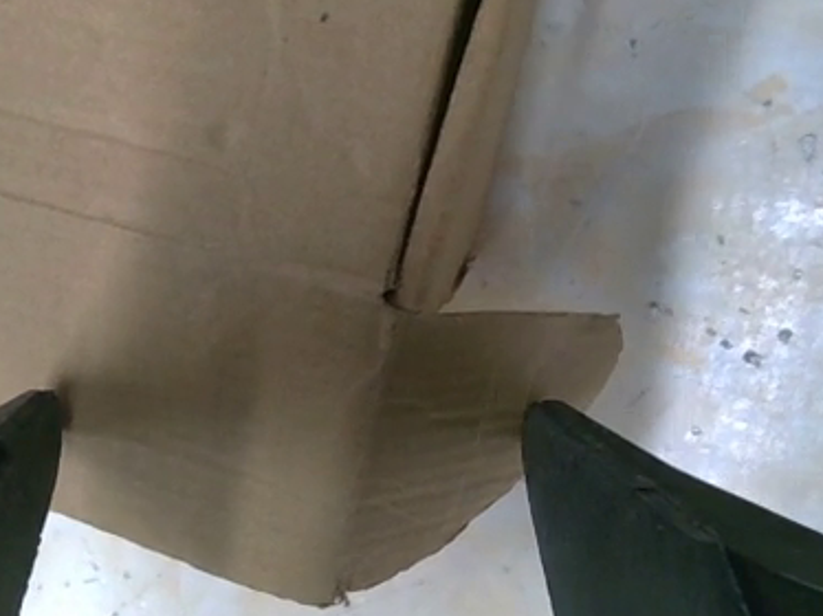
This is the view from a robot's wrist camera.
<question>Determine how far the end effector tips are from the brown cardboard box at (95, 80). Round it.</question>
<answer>6 centimeters</answer>
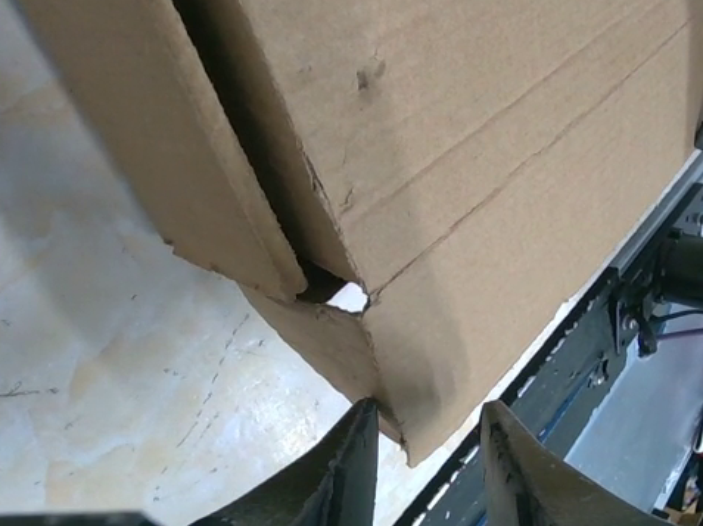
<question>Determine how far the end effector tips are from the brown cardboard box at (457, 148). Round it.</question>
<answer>7 centimeters</answer>
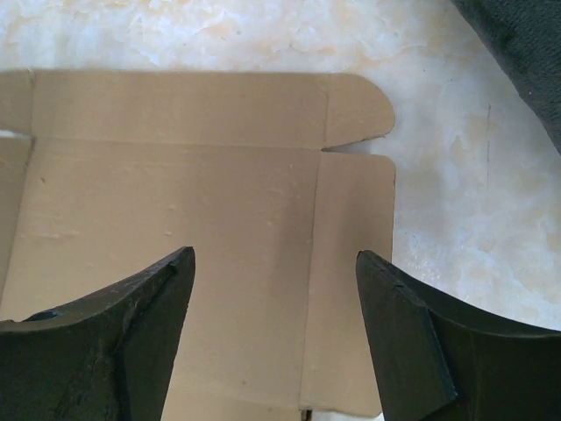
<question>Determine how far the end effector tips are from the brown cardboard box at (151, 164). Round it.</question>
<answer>18 centimeters</answer>
